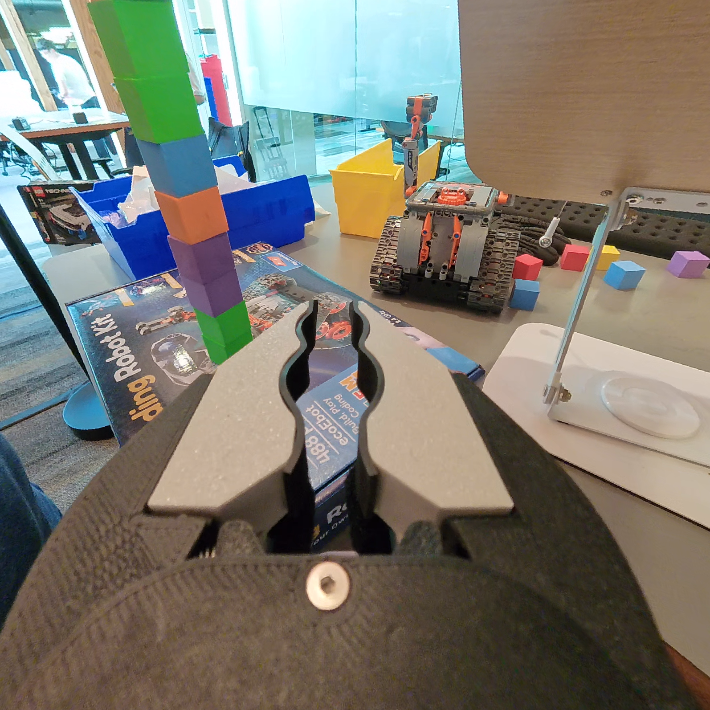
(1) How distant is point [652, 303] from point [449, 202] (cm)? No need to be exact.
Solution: 27cm
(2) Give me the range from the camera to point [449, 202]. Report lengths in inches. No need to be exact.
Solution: 15in
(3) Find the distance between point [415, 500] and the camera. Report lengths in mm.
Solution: 68mm
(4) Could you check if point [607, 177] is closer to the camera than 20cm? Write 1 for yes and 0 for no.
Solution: 0
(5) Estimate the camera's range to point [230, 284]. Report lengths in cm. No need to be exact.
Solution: 22cm
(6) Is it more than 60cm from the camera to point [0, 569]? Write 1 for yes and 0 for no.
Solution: 0
